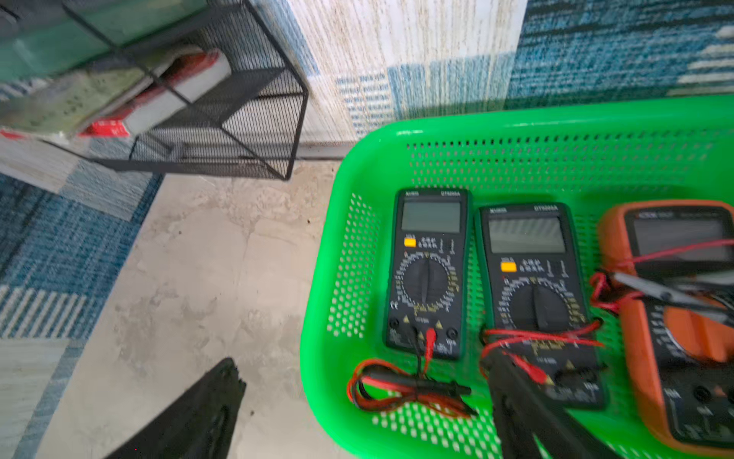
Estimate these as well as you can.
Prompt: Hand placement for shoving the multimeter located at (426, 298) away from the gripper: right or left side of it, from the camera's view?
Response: left

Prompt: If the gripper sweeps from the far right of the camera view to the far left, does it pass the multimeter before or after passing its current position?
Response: before

